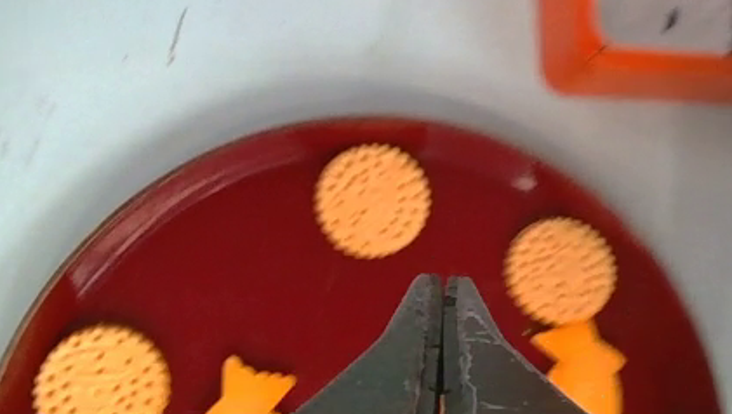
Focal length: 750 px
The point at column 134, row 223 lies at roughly 32cm from the camera.
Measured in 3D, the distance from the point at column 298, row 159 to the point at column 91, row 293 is 10cm.
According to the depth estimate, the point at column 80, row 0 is 34cm from the camera.
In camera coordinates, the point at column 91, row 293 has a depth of 31cm.
